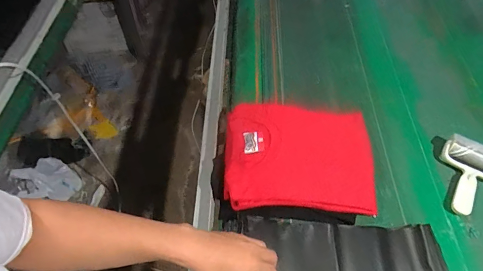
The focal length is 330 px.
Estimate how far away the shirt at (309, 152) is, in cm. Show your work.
Opposite edges: (224, 159), (373, 159)
True size ≈ 29.7 cm
Size in the image = 373 - 224 = 149 px
Distance from the camera = focal length * true size / size in the image = 330 * 29.7 / 149 = 65.8 cm
